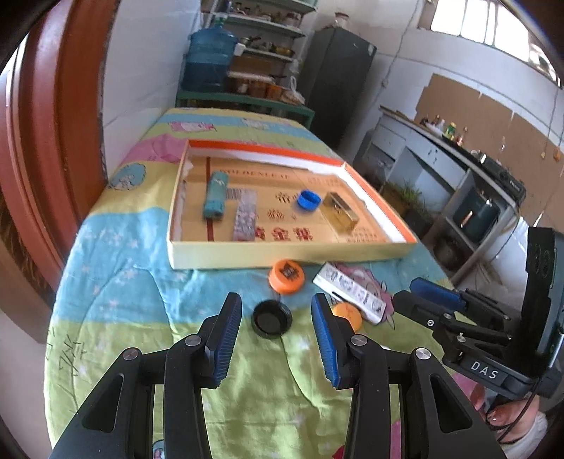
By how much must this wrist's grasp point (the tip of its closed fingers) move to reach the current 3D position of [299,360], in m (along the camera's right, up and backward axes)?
(0.016, -0.053, -0.014)

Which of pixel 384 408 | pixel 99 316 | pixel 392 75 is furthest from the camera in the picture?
pixel 392 75

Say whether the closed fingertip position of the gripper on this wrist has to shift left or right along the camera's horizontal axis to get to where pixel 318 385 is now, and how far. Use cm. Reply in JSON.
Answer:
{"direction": "right", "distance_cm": 3.0}

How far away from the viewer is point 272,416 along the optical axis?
10.9 cm

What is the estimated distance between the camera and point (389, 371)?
0.063m

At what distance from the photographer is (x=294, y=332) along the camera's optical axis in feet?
0.527

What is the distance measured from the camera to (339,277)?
0.668 ft

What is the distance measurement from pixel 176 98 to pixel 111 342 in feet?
3.849

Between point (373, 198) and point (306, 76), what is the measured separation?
2.250 metres

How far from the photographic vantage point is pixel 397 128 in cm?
123.3

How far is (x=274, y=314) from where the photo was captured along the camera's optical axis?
160 mm

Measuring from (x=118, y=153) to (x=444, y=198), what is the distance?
1.742 meters

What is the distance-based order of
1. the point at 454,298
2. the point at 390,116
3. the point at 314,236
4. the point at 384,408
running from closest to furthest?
1. the point at 384,408
2. the point at 454,298
3. the point at 314,236
4. the point at 390,116

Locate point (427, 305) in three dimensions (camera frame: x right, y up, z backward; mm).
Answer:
(111, -47, -129)

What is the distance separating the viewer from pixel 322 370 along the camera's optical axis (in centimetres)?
14.1

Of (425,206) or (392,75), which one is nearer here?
(425,206)

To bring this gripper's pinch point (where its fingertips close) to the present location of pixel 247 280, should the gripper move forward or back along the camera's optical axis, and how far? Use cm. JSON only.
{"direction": "forward", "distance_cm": 5.4}

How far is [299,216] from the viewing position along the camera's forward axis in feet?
0.895

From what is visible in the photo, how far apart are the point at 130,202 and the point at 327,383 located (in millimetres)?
269

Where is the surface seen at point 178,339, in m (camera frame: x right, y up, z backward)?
(-0.069, -0.068, -0.130)

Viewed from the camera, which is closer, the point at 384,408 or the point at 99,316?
the point at 384,408

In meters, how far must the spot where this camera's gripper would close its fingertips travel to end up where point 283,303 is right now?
0.039

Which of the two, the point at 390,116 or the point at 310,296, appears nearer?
the point at 310,296

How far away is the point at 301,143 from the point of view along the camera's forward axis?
540mm

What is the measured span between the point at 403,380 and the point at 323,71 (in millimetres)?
2418

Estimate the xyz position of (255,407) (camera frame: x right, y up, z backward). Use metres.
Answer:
(-0.015, -0.108, -0.111)

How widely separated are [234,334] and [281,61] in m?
2.651
